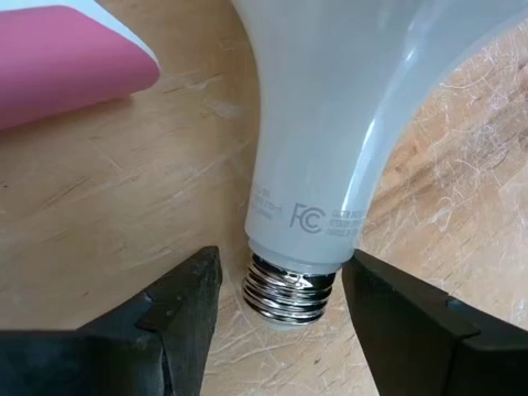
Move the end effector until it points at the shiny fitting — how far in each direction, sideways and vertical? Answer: 0.3 centimeters right, then 0.3 centimeters down
